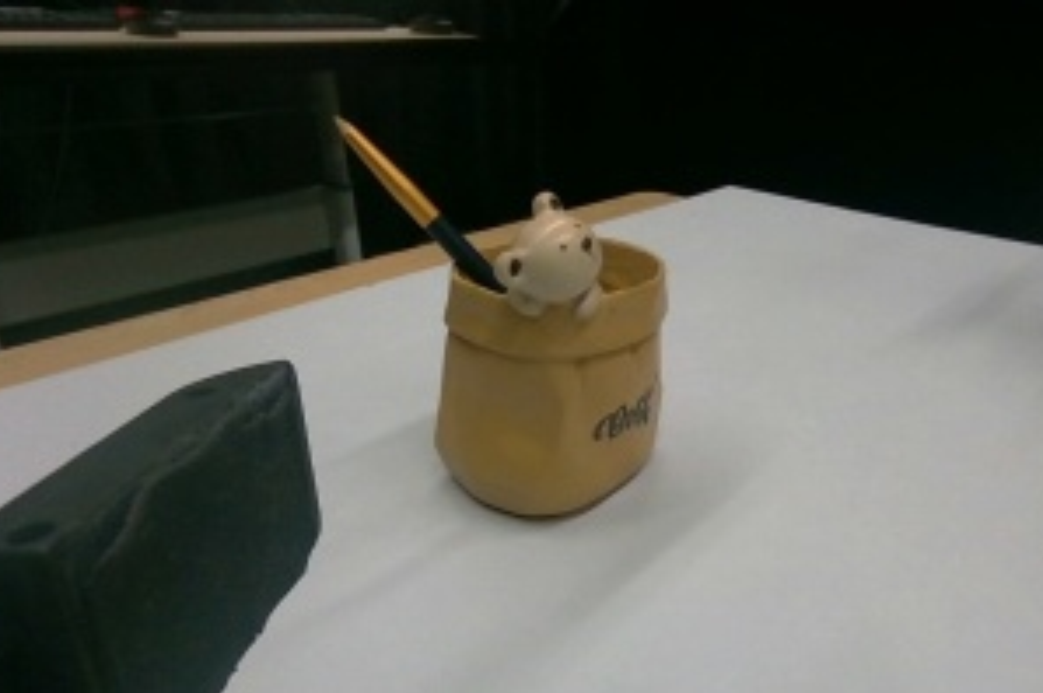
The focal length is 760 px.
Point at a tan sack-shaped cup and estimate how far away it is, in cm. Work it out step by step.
Location: (547, 400)
Edge pixels: (443, 369), (659, 383)
Apparent size = √((659 − 443)² + (383 − 369)²) = 216 px
Actual size ≈ 7.4 cm
Depth = focal length × actual size / apparent size = 760 × 7.4 / 216 = 26.0 cm
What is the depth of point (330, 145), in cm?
174.8
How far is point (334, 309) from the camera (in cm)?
42.5
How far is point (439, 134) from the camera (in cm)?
260.5
